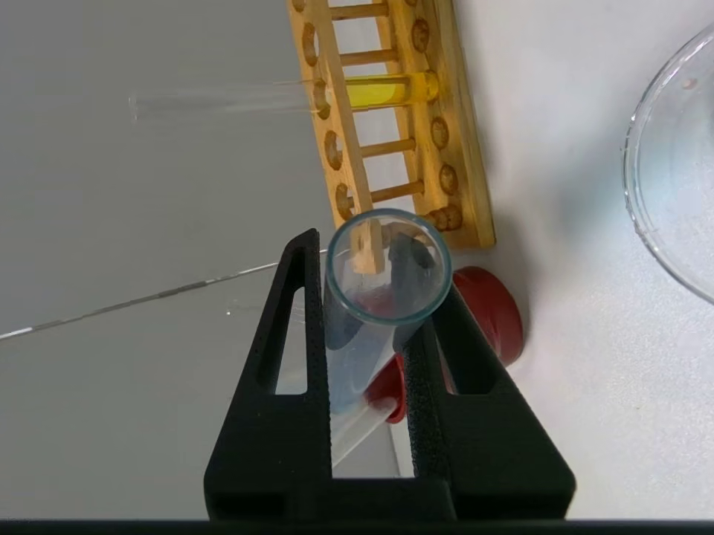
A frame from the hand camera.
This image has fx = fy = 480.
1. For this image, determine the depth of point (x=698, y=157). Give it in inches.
7.6 in
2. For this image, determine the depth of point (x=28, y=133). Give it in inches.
14.6 in
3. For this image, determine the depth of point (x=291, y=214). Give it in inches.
18.9 in
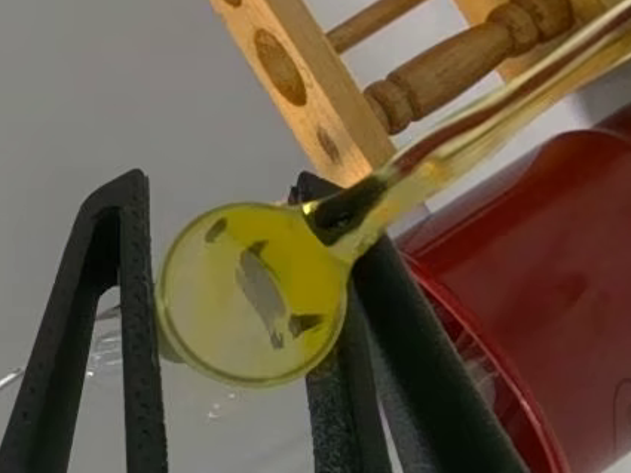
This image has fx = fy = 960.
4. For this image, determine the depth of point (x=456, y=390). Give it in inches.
3.8 in
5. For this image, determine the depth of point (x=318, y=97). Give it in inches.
9.5 in
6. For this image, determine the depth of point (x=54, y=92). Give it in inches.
17.1 in
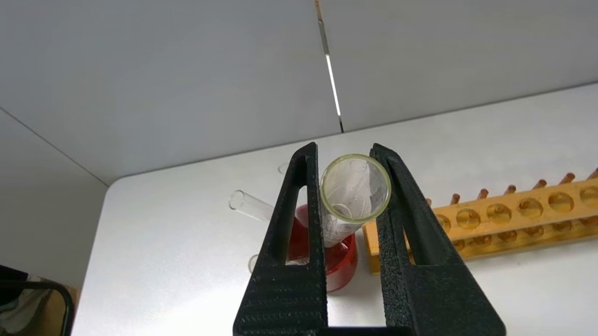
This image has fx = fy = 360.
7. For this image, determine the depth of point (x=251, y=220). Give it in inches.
19.9 in
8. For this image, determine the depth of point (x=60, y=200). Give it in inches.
25.8 in
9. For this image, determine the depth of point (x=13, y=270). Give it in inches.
50.9 in
